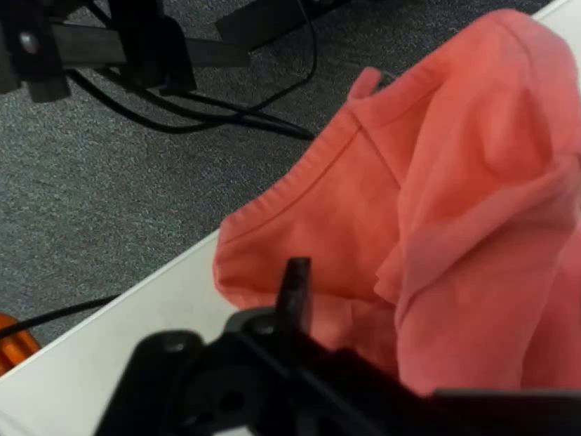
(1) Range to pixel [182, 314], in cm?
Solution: about 28.5 cm
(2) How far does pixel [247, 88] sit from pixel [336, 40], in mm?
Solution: about 199 mm
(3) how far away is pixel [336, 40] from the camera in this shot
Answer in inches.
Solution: about 36.9 in
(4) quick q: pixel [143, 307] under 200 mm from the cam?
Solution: no
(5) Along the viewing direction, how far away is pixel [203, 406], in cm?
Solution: about 11.2 cm
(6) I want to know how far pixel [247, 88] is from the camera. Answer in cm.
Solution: about 101.4 cm
